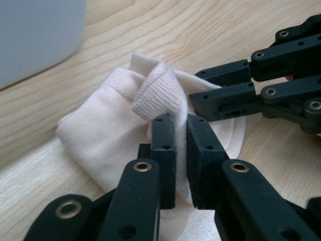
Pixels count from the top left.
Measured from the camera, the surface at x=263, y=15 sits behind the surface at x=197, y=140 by 17.5cm.
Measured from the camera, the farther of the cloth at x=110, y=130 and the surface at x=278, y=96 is the surface at x=278, y=96.
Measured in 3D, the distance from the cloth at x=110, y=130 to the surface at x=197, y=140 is 3.9cm.
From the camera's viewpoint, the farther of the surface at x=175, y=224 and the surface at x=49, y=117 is the surface at x=49, y=117.
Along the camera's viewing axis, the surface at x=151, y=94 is 9.8cm out.
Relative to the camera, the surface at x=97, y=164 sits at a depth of 9.3cm.
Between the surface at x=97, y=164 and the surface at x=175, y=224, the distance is 4.5cm.
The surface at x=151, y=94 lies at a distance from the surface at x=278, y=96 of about 7.0cm.
